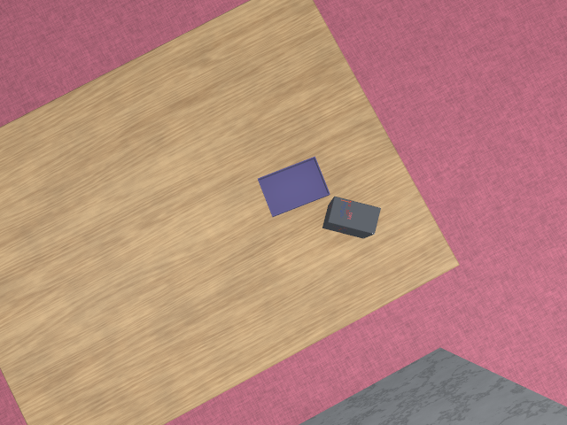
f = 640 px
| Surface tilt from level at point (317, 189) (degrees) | 0 |
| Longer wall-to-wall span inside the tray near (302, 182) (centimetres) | 10.4 |
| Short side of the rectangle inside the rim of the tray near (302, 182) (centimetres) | 6.8 |
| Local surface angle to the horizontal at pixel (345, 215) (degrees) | 0 |
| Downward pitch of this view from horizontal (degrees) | 85 |
